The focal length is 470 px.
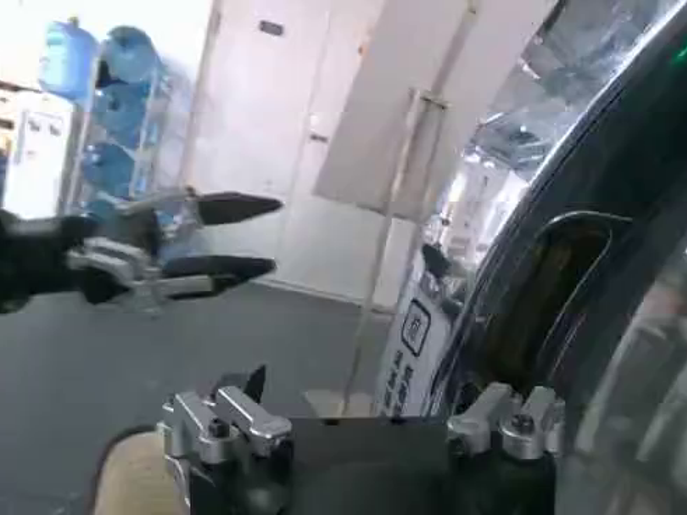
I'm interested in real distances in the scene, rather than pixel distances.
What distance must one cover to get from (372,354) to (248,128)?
178.6 cm

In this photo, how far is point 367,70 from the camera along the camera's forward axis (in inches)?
50.73

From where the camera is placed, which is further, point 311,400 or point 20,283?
point 311,400

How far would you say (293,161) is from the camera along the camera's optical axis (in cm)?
320.0

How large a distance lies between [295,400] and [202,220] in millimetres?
1241

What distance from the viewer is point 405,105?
1347mm

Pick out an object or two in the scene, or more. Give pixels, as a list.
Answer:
- handle [540,302]

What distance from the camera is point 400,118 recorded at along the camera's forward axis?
4.435 feet

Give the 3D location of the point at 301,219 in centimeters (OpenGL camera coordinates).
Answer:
(-29.5, 26.8, -326.1)

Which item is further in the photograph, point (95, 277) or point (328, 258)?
point (328, 258)

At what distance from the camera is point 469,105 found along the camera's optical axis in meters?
1.418

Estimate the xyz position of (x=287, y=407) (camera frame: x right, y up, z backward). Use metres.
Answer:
(-0.176, -0.471, -1.440)

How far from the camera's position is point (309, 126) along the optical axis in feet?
10.478

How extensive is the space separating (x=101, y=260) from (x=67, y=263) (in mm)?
31

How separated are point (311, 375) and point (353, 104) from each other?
39.67 inches

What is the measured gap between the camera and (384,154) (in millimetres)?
1363

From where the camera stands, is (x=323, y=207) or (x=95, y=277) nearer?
(x=95, y=277)

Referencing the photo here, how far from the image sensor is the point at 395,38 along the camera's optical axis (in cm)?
129.3
